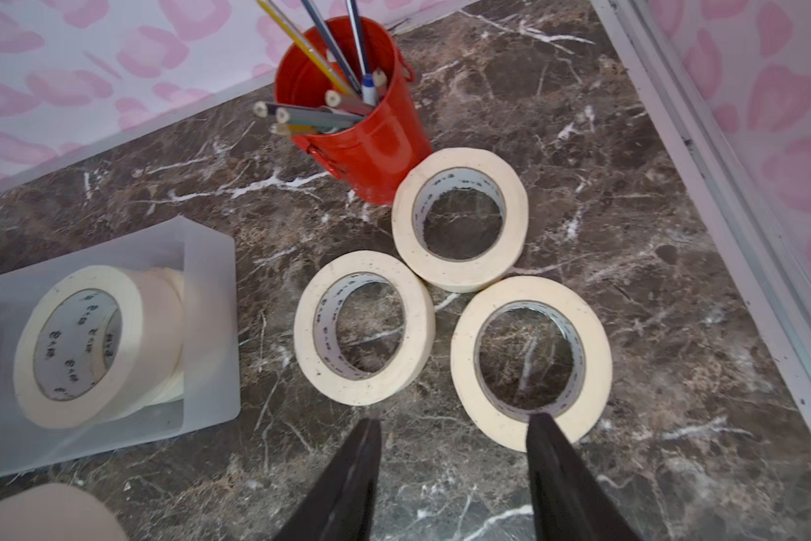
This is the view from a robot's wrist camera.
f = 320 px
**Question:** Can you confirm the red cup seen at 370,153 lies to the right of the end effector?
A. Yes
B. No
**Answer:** B.

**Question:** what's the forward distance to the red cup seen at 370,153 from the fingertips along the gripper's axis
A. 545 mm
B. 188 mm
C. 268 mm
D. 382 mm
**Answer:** B.

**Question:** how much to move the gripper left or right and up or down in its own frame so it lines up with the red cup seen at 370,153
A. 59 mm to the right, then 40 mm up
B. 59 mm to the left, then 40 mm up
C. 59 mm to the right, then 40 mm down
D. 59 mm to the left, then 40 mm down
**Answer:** B.

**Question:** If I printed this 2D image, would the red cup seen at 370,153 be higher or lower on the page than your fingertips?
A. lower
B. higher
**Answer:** B.

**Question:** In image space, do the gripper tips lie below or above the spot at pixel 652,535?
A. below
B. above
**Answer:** B.

